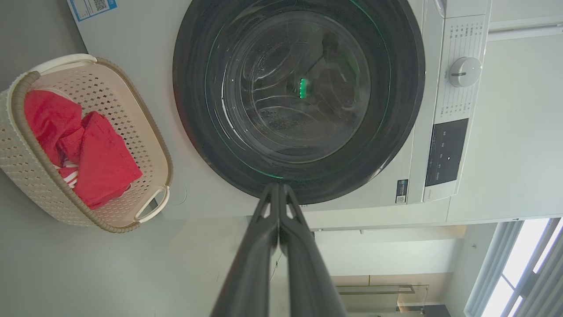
the white control knob span across ... 6.2 cm
camera-to-white control knob distance ... 40.7 cm
